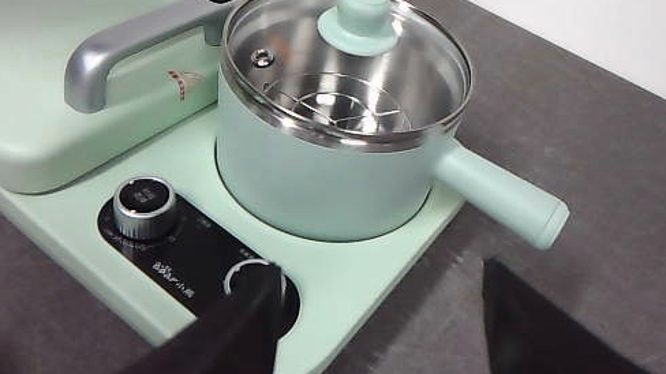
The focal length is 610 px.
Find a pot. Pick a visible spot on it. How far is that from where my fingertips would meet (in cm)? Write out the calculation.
Where the fingertips would meet: pixel (385, 282), depth ~ 12.3 cm
Pot: pixel (386, 67), depth ~ 41.0 cm
Ahead = object depth - fingertip depth = 41.0 - 12.3 = 28.7 cm
Right of the fingertips ~ 0.3 cm
Down from the fingertips ~ -7.4 cm
Distance = sqrt(ahead**2 + right**2 + down**2) = sqrt(28.7**2 + 0.3**2 + (-7.4)**2) = 29.6 cm
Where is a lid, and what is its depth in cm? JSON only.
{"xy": [340, 64], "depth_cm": 39.8}
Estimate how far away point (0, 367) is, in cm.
33.9
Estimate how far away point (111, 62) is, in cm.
36.5
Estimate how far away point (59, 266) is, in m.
0.391
